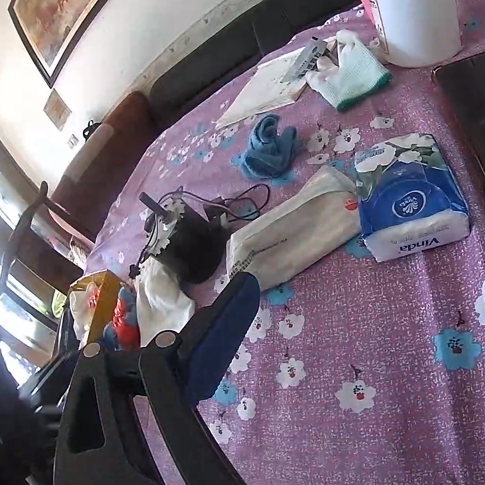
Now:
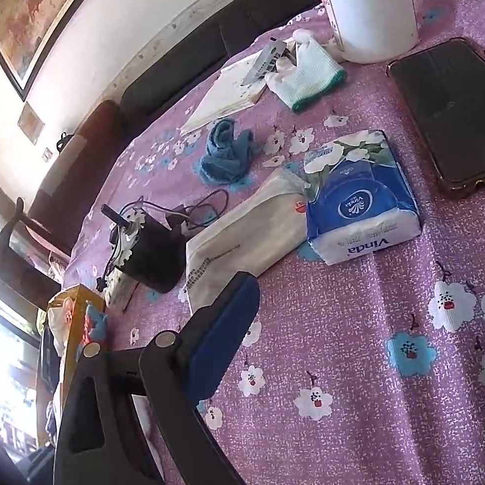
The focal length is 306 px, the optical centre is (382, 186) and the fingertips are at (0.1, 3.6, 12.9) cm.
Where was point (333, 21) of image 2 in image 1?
[379, 24]
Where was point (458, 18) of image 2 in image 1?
out of view
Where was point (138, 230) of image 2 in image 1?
[177, 219]
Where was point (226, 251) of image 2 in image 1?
[272, 245]
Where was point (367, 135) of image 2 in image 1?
[417, 138]
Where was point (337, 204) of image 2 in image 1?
[391, 203]
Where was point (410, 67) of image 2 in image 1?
[455, 73]
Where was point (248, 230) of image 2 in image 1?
[296, 225]
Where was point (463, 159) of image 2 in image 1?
out of view
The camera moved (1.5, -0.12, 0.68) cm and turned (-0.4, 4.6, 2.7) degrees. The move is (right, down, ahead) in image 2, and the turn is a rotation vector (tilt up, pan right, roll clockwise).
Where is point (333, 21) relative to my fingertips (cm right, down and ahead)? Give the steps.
In image 1: (379, 24)
Lens distortion: too large to triangulate
Depth ≈ 26.0 cm
Right of the camera ≈ -4.8 cm
Down from the camera ≈ -15.9 cm
Offset = (right, down, depth) - fingertips = (-4.8, -15.9, 26.0) - (0.1, 3.6, 12.9) = (-4.9, -19.5, 13.1) cm
Would closing now pinch that exact spot? no
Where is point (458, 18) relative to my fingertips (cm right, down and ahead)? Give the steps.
In image 1: out of view, so can't triangulate
Depth ≈ 26.0 cm
Right of the camera ≈ 7.5 cm
Down from the camera ≈ -16.5 cm
Offset = (right, down, depth) - fingertips = (7.5, -16.5, 26.0) - (0.1, 3.6, 12.9) = (7.4, -20.1, 13.1) cm
Would closing now pinch that exact spot? no
